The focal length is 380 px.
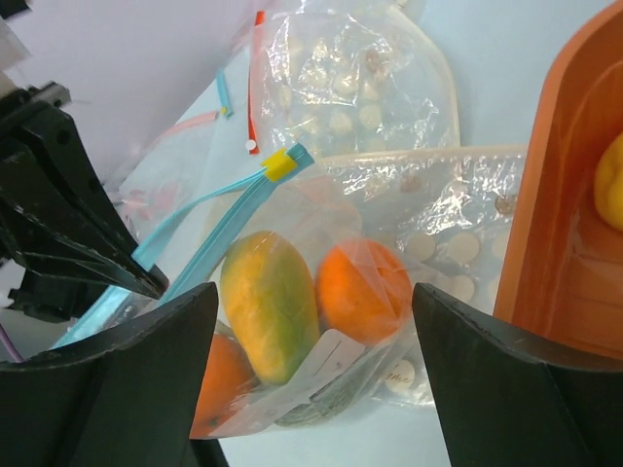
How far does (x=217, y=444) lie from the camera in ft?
1.410

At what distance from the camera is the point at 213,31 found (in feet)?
2.372

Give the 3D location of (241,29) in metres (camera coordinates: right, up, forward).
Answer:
(-0.144, 0.422, 0.750)

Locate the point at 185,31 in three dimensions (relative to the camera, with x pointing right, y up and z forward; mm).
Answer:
(-238, 389, 697)

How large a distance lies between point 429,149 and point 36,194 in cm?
34.8

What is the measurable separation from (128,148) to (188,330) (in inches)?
31.03

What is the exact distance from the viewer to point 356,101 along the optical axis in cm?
44.9

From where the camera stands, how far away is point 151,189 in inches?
25.95

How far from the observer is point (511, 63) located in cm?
41.5

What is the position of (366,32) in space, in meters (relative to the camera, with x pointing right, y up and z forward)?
(0.062, 0.254, 0.459)

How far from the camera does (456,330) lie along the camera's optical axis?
98 mm

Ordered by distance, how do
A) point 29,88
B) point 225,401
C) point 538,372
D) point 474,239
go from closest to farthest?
1. point 538,372
2. point 29,88
3. point 225,401
4. point 474,239

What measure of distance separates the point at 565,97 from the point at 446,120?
0.659 ft

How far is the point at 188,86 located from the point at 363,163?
1.669 ft

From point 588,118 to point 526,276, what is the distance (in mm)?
125

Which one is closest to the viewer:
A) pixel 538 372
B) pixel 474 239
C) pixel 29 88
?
pixel 538 372

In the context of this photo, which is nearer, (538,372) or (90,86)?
(538,372)

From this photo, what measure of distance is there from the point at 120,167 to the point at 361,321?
28.21 inches

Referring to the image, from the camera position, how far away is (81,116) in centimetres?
69.4

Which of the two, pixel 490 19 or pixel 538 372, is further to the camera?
pixel 490 19

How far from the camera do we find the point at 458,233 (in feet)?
1.242

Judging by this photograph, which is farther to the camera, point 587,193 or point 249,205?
point 587,193

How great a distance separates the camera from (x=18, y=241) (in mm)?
213
